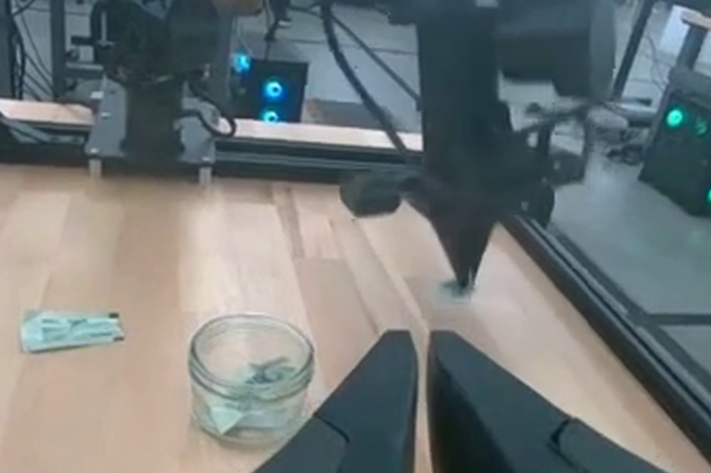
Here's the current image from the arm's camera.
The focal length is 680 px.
Q: I'd like the distance from the camera to the jar @ 251,353.
A: 398 mm
Q: Looking at the jar @ 251,353, how wide is it?
A: 66 mm
